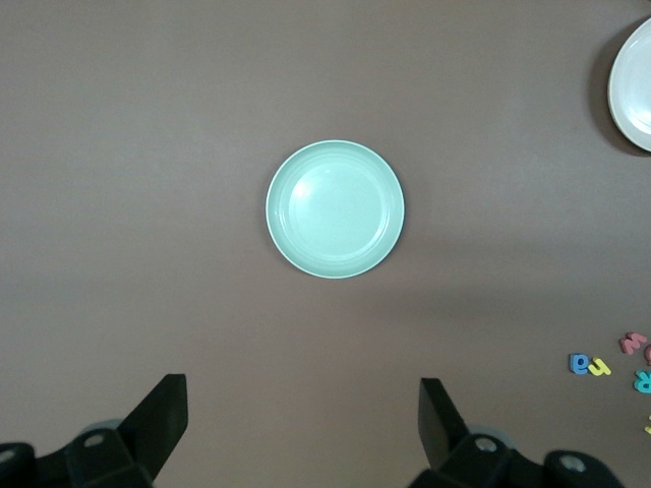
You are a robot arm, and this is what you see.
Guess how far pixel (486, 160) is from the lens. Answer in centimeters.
58.7 centimeters

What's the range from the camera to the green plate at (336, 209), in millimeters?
591 millimeters

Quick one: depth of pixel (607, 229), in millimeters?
600 millimeters

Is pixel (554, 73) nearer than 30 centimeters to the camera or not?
No

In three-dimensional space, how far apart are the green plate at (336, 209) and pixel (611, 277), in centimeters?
44.3 centimeters

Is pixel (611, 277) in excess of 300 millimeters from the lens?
Yes

